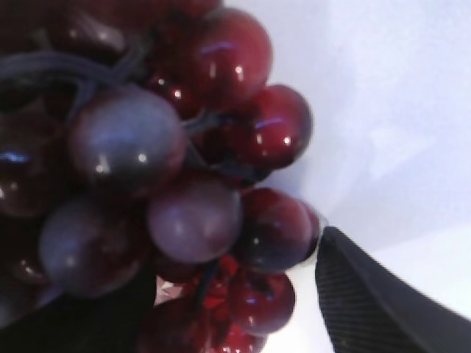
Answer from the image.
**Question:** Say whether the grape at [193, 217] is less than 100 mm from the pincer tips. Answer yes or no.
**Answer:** Yes.

